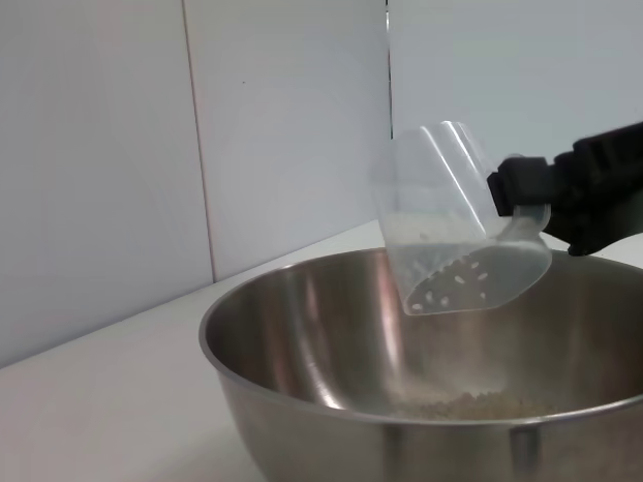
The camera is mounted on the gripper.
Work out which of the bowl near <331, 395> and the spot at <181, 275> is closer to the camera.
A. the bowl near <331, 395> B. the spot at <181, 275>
A
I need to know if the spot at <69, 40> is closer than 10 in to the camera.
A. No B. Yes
A
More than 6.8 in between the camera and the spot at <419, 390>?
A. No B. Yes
B
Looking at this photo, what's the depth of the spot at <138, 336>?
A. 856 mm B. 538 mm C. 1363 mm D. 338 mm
B
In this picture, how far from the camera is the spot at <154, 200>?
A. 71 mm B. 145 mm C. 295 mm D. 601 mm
D
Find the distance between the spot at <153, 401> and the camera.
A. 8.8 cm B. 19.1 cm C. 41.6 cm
C
